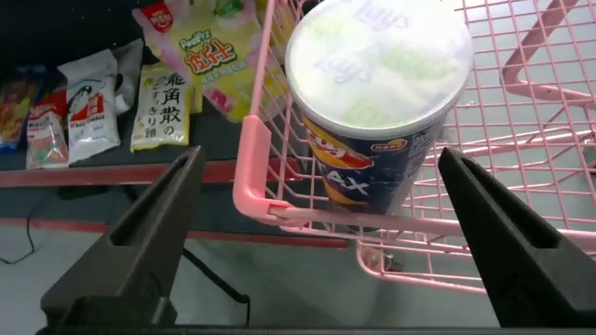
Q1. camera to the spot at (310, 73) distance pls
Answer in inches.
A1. It's roughly 4.6 inches from the lens.

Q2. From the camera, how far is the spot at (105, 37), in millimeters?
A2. Looks like 672 millimeters.

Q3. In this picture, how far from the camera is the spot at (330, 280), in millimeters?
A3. About 858 millimeters from the camera.

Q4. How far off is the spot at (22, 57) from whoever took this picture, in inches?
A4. The depth is 30.0 inches.

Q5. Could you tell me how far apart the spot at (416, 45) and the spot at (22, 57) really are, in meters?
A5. Straight line: 1.001 meters.

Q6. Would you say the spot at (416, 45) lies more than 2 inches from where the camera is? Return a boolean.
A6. True

